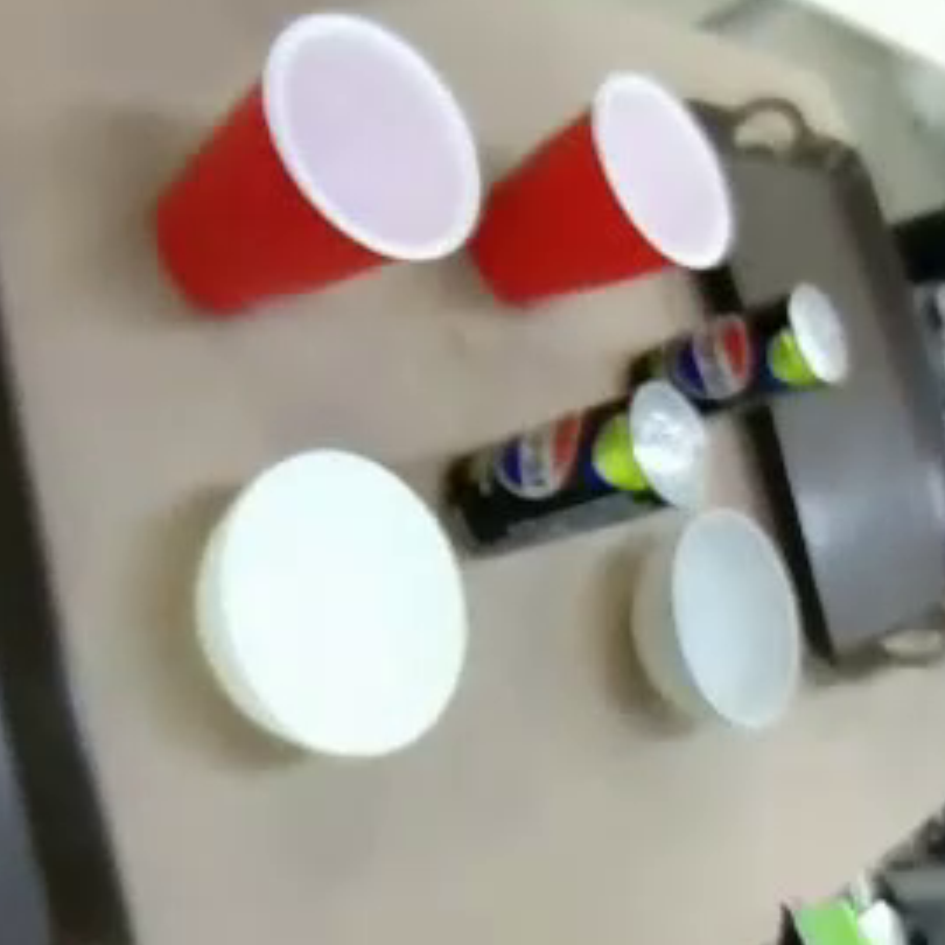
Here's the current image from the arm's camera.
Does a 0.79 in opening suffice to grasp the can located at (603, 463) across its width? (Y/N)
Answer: N
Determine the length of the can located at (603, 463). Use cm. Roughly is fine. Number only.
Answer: 12
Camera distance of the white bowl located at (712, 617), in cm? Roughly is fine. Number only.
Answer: 64
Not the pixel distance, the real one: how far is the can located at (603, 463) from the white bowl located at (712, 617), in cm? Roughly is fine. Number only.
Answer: 17
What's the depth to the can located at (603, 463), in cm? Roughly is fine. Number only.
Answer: 51
